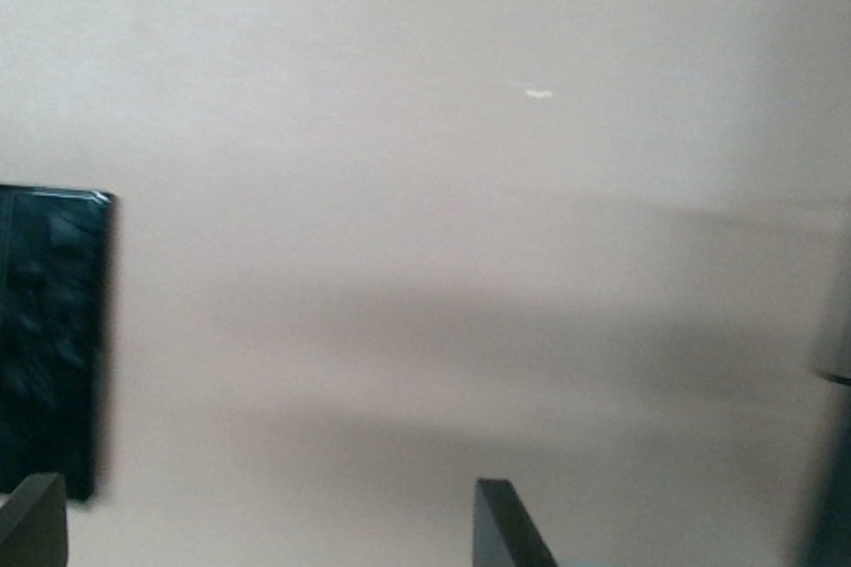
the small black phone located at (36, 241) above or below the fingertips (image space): Above.
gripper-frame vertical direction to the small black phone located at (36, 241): Up.
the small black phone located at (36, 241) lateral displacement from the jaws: 12.7 cm left.
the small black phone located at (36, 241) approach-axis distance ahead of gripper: 18.1 cm.
